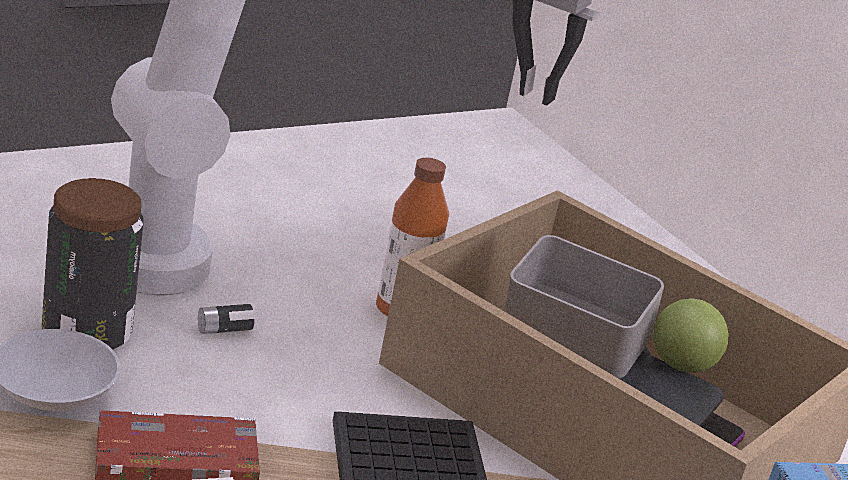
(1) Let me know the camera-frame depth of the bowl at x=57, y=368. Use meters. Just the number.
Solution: 1.35
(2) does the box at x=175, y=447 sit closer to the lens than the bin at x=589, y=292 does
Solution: Yes
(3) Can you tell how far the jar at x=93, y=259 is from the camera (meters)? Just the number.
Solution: 1.33
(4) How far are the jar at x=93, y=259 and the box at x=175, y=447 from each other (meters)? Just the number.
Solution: 0.19
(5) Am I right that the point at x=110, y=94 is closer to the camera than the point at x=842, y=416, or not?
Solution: No
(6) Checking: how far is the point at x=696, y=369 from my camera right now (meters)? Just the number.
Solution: 1.40
